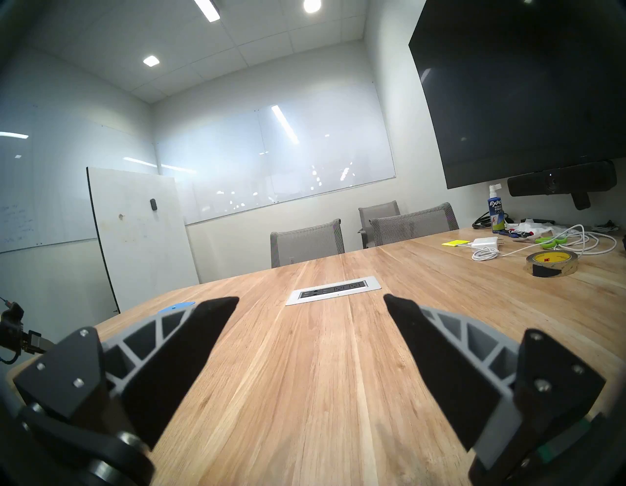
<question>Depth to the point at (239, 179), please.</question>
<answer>approximately 307 cm</answer>
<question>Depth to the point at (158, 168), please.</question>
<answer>approximately 317 cm</answer>
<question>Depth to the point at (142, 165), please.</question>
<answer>approximately 285 cm</answer>
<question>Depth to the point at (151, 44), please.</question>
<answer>approximately 200 cm</answer>
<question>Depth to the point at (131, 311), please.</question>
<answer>approximately 87 cm</answer>
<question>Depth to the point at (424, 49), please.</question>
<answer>approximately 116 cm</answer>
